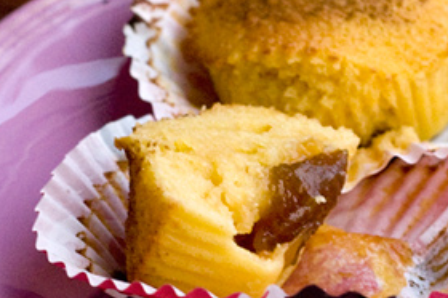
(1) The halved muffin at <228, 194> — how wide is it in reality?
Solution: 50 millimeters
